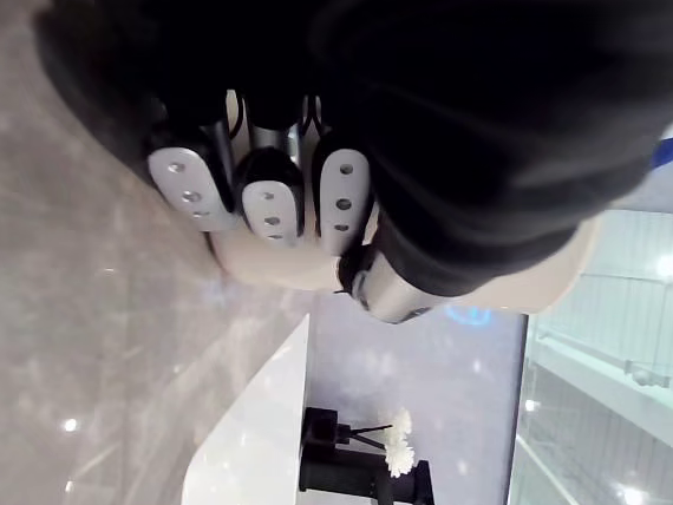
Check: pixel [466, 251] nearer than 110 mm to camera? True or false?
True.
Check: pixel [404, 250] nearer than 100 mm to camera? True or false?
True.
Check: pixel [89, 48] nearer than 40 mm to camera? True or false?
False.
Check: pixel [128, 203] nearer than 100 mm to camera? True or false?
True.
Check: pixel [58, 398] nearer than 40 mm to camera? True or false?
False.
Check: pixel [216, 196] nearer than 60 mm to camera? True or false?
False.
